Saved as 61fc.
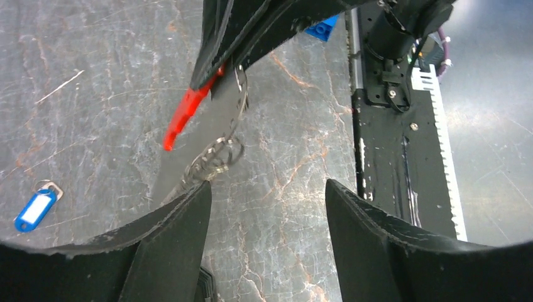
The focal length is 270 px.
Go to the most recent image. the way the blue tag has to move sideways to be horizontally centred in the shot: right.
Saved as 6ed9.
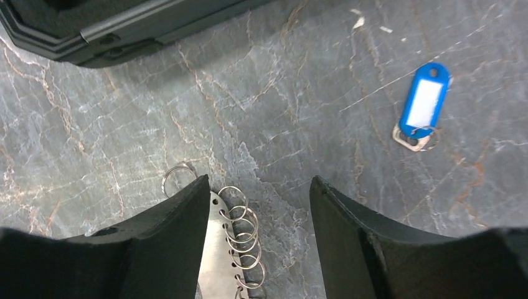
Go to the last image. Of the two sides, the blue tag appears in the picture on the right.
